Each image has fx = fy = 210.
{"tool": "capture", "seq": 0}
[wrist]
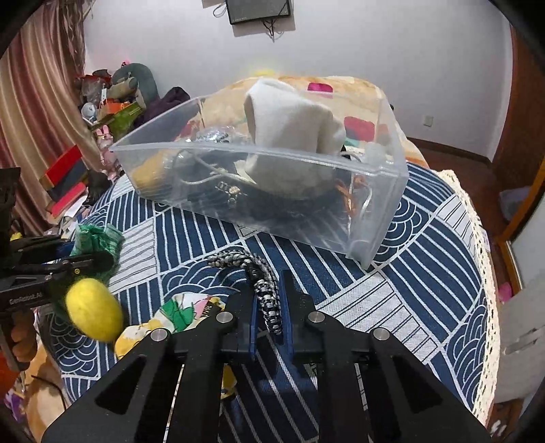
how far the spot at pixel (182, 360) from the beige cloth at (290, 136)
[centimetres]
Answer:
11.4 cm
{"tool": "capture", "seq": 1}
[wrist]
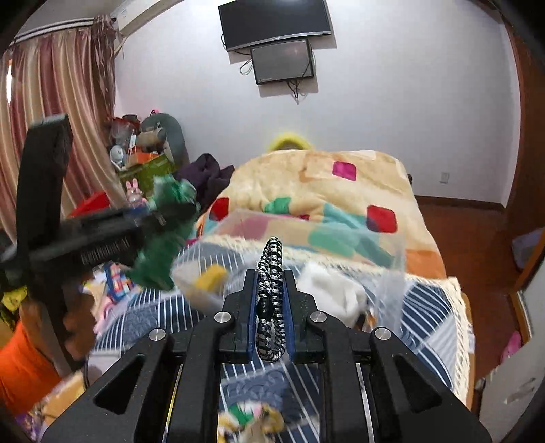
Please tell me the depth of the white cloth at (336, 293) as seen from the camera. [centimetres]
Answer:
15.3 cm
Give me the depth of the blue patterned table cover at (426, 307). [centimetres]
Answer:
19.4 cm
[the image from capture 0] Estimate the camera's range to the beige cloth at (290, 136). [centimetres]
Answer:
10.3 cm
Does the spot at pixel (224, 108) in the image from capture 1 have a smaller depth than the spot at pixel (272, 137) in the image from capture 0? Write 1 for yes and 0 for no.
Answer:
0
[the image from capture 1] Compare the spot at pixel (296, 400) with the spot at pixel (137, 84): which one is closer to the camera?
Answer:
The spot at pixel (296, 400)
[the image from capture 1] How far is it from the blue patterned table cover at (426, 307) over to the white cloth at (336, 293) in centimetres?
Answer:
16.0 cm
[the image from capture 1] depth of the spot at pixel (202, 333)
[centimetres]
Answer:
6.8 cm
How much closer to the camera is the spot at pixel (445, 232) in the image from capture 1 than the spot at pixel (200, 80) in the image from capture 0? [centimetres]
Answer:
16.9 cm
